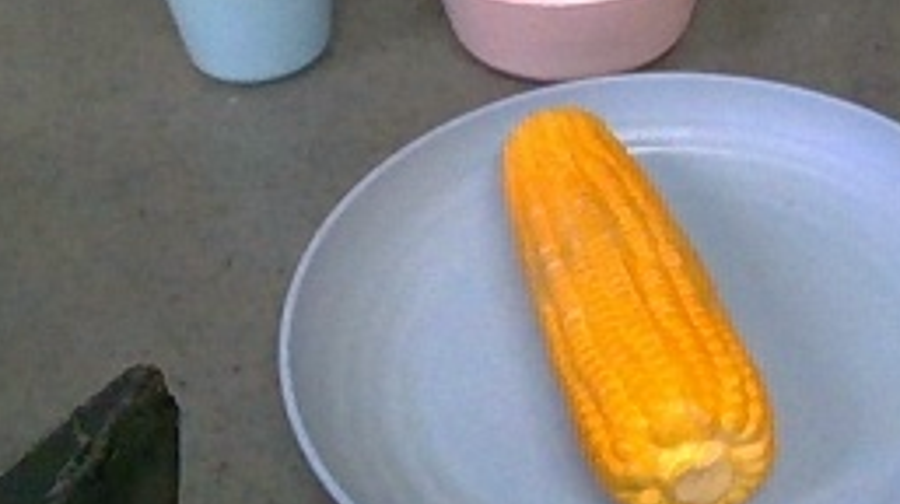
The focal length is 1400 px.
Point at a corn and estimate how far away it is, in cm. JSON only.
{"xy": [660, 383], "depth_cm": 35.1}
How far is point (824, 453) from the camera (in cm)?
38.6
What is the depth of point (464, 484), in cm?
37.8
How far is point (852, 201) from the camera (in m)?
0.468
